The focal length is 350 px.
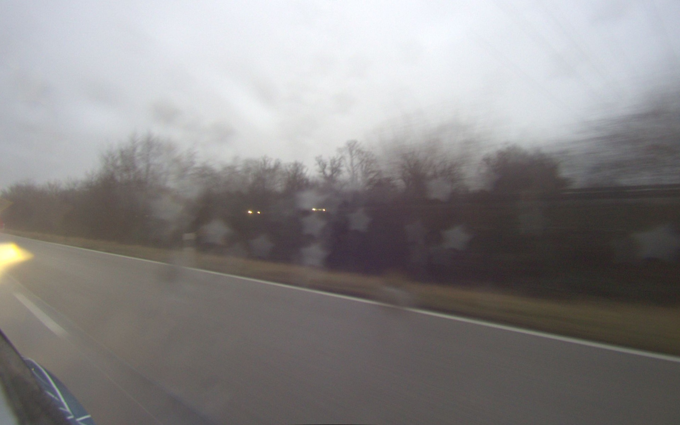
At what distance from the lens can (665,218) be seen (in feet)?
28.2

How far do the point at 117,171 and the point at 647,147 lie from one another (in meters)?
34.2

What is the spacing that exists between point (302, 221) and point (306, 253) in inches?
70.1

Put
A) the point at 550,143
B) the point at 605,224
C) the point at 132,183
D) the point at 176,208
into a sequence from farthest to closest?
1. the point at 132,183
2. the point at 176,208
3. the point at 550,143
4. the point at 605,224

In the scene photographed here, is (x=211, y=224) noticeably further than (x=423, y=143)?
Yes

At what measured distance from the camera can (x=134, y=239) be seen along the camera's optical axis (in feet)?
83.1

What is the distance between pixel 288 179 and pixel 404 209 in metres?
8.31

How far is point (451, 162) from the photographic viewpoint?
39.4ft

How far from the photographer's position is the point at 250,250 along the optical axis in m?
16.3

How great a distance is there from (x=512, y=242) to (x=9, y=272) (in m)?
14.2

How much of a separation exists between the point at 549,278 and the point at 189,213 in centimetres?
2076

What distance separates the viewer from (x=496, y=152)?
1231 cm

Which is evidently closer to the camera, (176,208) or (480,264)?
(480,264)

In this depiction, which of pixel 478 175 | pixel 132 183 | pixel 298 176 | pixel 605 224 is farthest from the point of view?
pixel 132 183

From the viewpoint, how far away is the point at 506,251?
920cm

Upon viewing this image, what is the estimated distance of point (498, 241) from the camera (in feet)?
31.4

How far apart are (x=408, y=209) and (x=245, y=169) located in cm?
1362

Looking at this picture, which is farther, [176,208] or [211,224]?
[176,208]

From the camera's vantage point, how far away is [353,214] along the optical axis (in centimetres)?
1270

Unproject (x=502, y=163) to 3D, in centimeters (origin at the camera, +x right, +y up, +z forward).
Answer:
(566, 156, 1191)

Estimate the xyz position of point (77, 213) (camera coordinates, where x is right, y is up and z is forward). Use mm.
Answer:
(-25715, -236, 35304)

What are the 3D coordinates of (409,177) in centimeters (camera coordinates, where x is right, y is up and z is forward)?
(276, 121, 1307)

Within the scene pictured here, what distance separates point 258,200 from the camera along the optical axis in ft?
56.8
